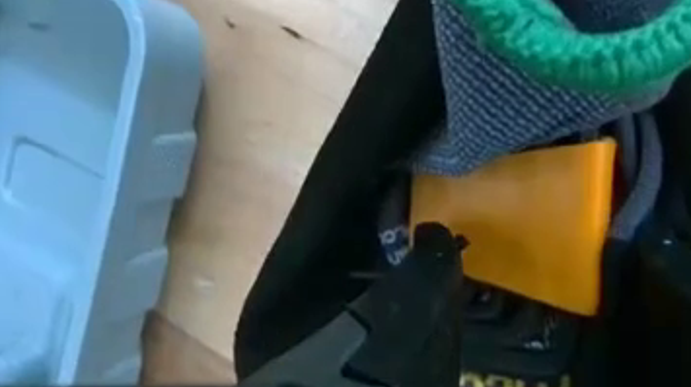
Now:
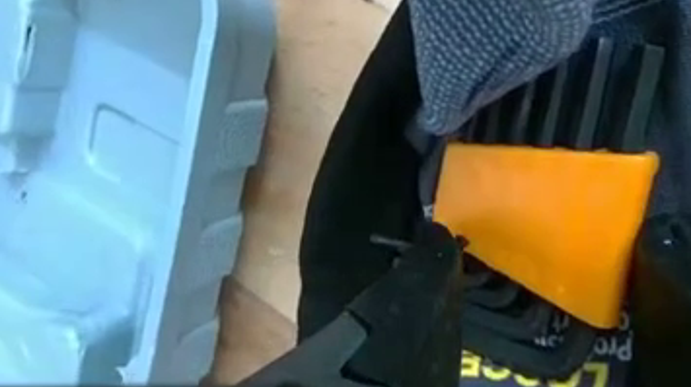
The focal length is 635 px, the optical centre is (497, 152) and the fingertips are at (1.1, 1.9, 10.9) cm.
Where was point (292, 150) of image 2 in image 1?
[220, 182]
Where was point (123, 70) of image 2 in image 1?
[43, 103]
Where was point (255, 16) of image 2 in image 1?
[184, 52]
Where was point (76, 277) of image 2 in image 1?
out of view
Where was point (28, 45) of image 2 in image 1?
out of view
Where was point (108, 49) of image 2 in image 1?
[27, 82]
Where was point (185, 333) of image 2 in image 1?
[106, 370]
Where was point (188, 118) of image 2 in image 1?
[112, 151]
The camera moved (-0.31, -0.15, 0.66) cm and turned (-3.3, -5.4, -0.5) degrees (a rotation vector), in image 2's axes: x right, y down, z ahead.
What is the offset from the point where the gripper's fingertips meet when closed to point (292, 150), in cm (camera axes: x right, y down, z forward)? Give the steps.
In image 1: (220, 182)
Lens distortion: small
With the camera's turn undone = (220, 182) rotated by (3.3, 5.4, 0.5) degrees = (289, 143)
Parallax in y = 143 - 150 = -7 px, too small to triangulate
Depth ≈ 13.5 cm
Right of the camera = (x - centre x) · depth / focal length = (292 - 497) · 13.5 / 635 = -4.4 cm
Down from the camera = (y - centre y) · depth / focal length = (150 - 152) · 13.5 / 635 = 0.0 cm
From the fingertips = (right, down, depth) - fingertips = (-4.4, 0.0, 13.5) - (1.1, 1.9, 10.9) = (-5.5, -1.9, 2.6) cm
Between the fingers? no
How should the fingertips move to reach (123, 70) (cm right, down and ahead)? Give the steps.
In image 1: (43, 103)
Lens distortion: small
With the camera's turn undone = (43, 103) rotated by (3.3, 5.4, 0.5) degrees = (126, 66)
Parallax in y = 66 - 70 = -4 px, too small to triangulate
Depth ≈ 14.5 cm
Right of the camera = (x - centre x) · depth / focal length = (123 - 497) · 14.5 / 635 = -8.5 cm
Down from the camera = (y - centre y) · depth / focal length = (70 - 152) · 14.5 / 635 = -1.9 cm
From the fingertips = (right, down, depth) - fingertips = (-8.5, -1.9, 14.5) - (1.1, 1.9, 10.9) = (-9.6, -3.8, 3.6) cm
Between the fingers? no
